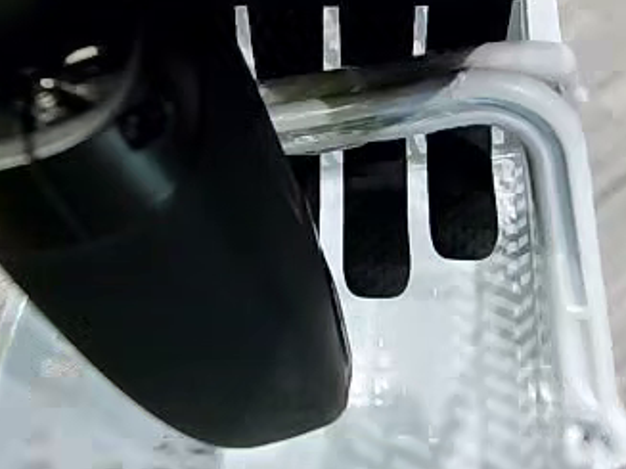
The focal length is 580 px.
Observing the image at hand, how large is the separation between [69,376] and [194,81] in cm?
24.7

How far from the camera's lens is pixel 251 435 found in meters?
0.093

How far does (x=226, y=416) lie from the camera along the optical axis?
3.47 inches

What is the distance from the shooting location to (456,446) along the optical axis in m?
0.428

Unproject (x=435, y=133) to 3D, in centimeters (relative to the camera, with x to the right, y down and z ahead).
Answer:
(2.2, -1.9, 10.3)

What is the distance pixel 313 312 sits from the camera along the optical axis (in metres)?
0.082

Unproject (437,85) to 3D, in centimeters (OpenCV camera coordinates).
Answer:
(2.1, -2.5, 9.5)

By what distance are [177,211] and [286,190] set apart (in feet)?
0.054

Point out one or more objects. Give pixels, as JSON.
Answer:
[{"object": "bare basket wall", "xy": [567, 334]}]

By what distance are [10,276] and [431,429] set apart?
41.2cm

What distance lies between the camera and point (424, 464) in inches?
16.78

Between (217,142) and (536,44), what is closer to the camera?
(217,142)

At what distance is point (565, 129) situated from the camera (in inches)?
4.07

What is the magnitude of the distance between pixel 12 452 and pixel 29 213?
0.231 metres

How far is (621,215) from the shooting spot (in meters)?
0.658

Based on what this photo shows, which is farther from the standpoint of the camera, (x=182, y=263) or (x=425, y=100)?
(x=425, y=100)

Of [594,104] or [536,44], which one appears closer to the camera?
[536,44]

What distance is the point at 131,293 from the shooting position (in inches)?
2.64
